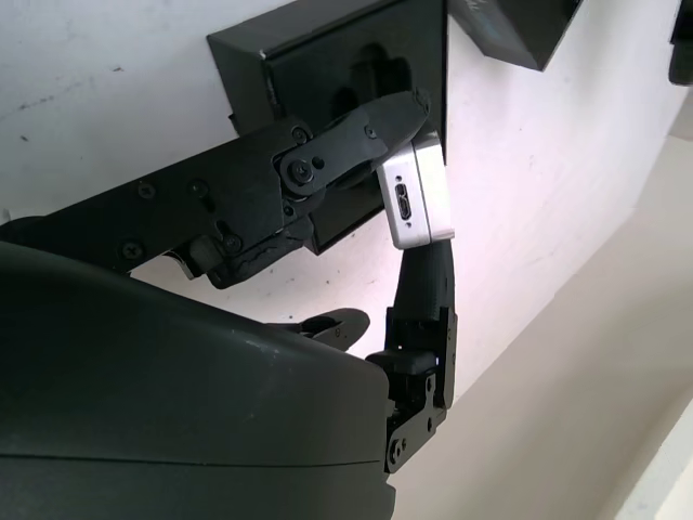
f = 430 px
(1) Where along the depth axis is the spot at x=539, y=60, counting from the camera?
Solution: ~0.225 metres
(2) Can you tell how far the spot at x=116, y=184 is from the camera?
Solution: ~0.149 metres
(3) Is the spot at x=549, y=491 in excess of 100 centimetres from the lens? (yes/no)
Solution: no
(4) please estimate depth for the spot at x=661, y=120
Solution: ~0.597 metres
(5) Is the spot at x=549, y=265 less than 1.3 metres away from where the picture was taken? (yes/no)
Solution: yes
